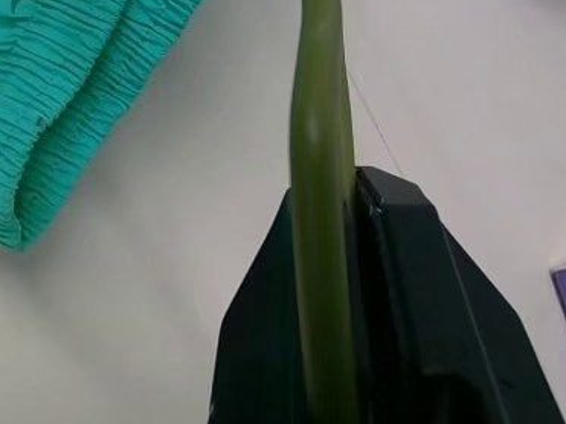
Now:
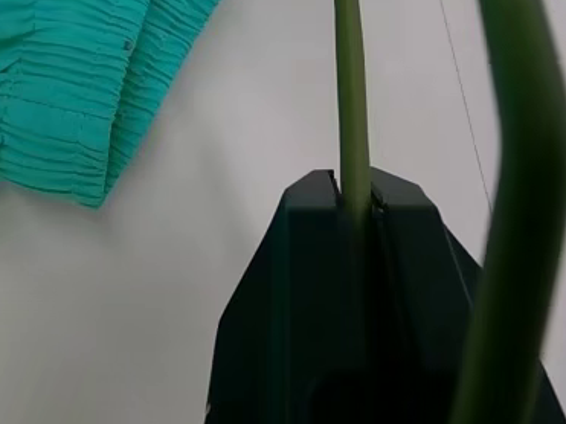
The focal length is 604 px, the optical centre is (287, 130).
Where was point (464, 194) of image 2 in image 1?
hidden
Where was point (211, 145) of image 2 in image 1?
[152, 136]
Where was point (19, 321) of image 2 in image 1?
[18, 259]
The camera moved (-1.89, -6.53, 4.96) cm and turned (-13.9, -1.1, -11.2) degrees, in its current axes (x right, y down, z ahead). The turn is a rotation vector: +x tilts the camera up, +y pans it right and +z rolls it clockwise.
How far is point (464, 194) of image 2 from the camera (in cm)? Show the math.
In image 1: hidden, so can't triangulate
Depth by eye ≈ 24.7 cm
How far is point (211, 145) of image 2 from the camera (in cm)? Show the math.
In image 1: (152, 136)
Lens distortion: small
With the camera's turn undone = (152, 136) rotated by (13.9, 1.1, 11.2) degrees = (176, -38)
Parallax in y = -38 − 145 = -183 px
Pixels from centre = -38 − 130 = -168 px
Depth = (focal length × move down − pixels from centre × move ahead) ÷ parallax = (604 × (-6.53) − (-168) × 4.96) ÷ (-183) = (-3944.12 − (-833.28)) ÷ (-183) = -3110.84 ÷ (-183) = 17.0 cm
